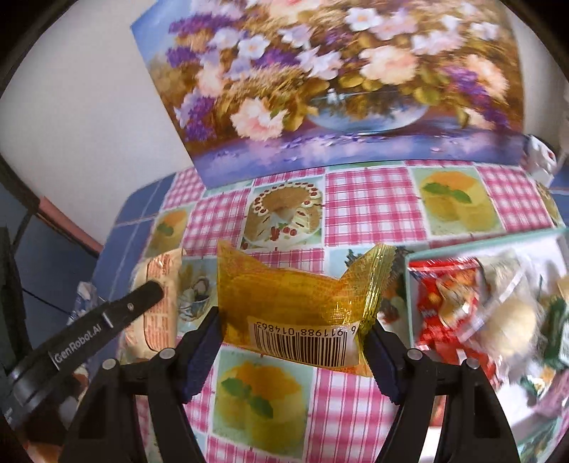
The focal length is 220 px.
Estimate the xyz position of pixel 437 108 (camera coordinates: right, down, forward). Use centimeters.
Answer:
(20.0, -19.0, 19.4)

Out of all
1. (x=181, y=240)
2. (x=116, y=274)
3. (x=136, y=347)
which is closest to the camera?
(x=136, y=347)

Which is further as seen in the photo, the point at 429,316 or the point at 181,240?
the point at 181,240

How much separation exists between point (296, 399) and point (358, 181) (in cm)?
27.7

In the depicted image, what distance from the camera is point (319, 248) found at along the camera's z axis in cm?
25.3

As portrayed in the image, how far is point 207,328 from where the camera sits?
90 mm

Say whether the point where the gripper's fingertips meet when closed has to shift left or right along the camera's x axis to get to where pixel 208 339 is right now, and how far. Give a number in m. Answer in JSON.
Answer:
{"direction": "left", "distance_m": 0.037}

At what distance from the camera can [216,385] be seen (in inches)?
8.41

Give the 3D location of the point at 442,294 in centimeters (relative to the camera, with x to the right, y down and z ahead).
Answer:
(12.9, 3.6, 14.6)

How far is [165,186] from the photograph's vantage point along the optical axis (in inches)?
19.39

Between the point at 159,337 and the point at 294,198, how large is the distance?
243mm

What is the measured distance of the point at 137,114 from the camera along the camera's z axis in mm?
356

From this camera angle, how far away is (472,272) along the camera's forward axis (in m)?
0.145

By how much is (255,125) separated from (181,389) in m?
0.325

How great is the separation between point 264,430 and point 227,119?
0.411 metres

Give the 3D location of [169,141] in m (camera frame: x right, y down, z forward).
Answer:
(-0.288, -0.267, 0.427)

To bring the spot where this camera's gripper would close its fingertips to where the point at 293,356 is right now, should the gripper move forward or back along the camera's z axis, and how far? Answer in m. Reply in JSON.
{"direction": "back", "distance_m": 0.032}

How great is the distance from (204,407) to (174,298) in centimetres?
16.1

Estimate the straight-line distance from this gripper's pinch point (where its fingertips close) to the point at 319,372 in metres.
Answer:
0.107

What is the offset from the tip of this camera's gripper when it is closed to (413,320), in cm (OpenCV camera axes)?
(10.8, 2.4, 3.1)

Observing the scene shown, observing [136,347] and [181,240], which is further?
[181,240]

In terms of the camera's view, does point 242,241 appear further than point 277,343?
Yes

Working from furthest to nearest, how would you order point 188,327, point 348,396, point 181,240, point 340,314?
point 181,240, point 188,327, point 348,396, point 340,314

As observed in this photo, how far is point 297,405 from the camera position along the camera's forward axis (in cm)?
17.8

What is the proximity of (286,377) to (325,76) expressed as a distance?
0.355m

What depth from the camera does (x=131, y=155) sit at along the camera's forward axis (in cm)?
46.7

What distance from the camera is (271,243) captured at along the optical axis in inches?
11.10
